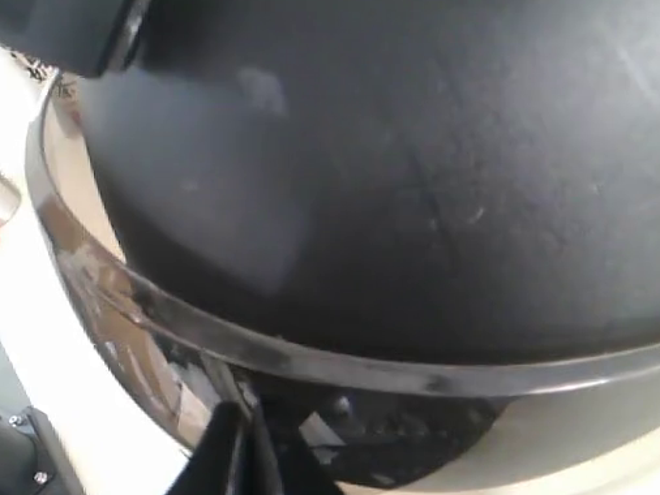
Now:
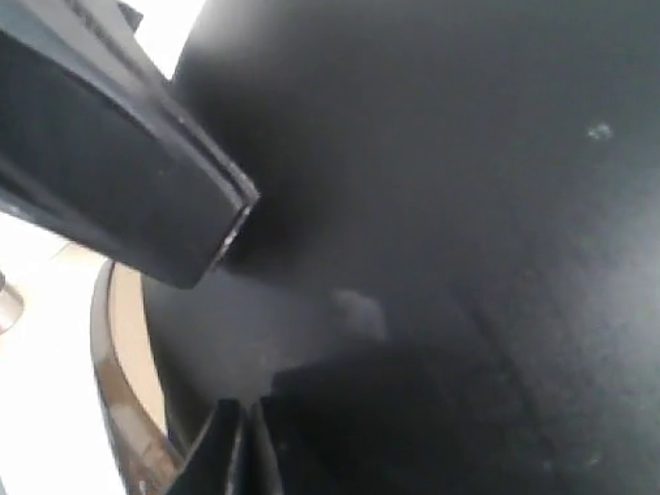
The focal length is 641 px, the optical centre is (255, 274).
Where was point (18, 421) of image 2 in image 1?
[22, 307]
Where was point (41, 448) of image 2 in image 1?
[44, 331]
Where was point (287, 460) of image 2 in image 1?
on the gripper
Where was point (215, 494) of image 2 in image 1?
on the gripper
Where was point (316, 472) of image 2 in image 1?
on the gripper
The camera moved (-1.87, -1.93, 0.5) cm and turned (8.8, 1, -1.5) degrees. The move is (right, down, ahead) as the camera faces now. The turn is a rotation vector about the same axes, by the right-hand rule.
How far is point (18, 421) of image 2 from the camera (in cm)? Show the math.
Match in image 1: (22, 307)
Lens distortion: small
Without the rotation = (22, 307) rotated by (-8.8, -1, 1.5) degrees = (2, 401)
Disparity in y = 401 − 421 = -20 px
Pixels from centre = 401 − 274 = 127 px
Depth = (focal length × move down − pixels from centre × move ahead) / disparity = (641 × (-1.93) − 127 × 0.5) / (-20) = (-1237.13 − 63.5) / (-20) = -1300.63 / (-20) = 65.0 cm
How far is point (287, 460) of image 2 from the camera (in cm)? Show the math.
Match in image 1: it moves with the camera, so can't triangulate
Depth by eye ≈ 9.3 cm
